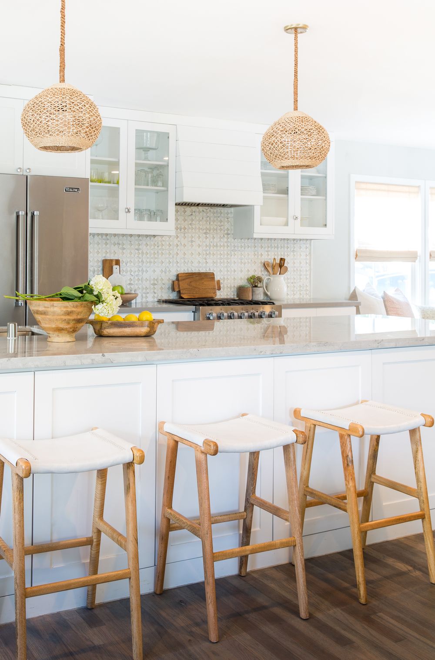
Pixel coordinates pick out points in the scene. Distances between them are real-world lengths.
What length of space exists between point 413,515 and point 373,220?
4.50 meters

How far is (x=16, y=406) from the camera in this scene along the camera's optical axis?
2086mm

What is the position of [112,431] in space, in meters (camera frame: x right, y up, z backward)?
(-0.38, -0.37, -2.27)

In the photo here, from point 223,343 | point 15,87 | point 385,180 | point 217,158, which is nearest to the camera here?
point 223,343

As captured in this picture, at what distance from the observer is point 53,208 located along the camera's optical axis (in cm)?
435

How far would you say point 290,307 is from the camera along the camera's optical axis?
17.4ft

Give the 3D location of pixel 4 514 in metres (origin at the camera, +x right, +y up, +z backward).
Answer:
(-0.72, -0.62, -2.12)

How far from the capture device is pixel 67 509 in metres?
2.21

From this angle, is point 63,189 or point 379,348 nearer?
point 379,348

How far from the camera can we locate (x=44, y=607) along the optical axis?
7.13 feet

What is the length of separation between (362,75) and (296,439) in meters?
2.84

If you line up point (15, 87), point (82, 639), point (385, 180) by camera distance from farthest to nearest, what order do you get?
point (385, 180), point (15, 87), point (82, 639)

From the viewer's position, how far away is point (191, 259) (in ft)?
18.3

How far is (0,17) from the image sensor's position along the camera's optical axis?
317 centimetres

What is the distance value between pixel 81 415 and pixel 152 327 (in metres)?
0.58

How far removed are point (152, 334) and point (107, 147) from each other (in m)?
2.62

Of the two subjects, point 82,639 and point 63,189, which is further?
point 63,189

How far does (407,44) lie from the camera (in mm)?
3525

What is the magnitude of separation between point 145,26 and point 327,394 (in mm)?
2121

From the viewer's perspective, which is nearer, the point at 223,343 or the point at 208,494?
the point at 208,494

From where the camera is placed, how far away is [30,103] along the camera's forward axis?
2461mm

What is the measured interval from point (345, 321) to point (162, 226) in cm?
208

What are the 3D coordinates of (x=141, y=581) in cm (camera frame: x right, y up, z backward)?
(-28, -93, -233)
